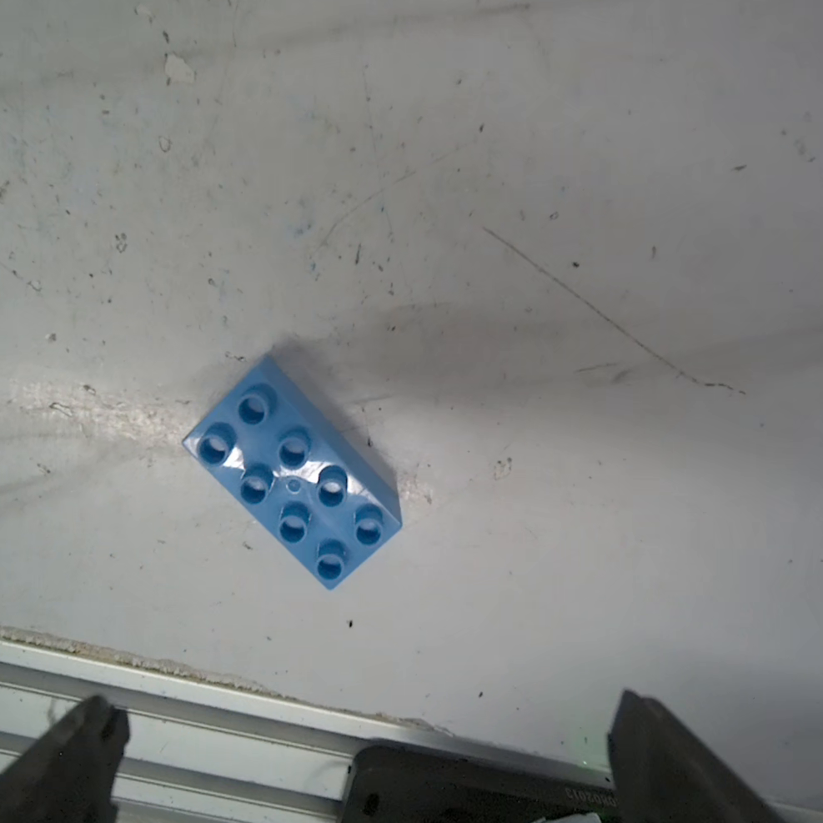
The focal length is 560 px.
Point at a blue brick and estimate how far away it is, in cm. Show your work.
Location: (268, 444)
Edge pixels: (223, 398), (370, 555)
Apparent span = √((370 - 223)² + (555 - 398)²) = 215 px
Physical span ≈ 6.0 cm
Distance from the camera = focal length · physical span / apparent span = 560 · 6.0 / 215 = 15.6 cm
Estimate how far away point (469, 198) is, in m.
0.17
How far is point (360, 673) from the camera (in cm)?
20.5
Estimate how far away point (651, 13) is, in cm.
15.3
